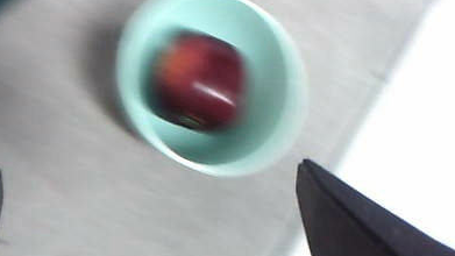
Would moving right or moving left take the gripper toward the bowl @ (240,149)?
right
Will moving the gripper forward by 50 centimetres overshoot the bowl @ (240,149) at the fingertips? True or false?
true
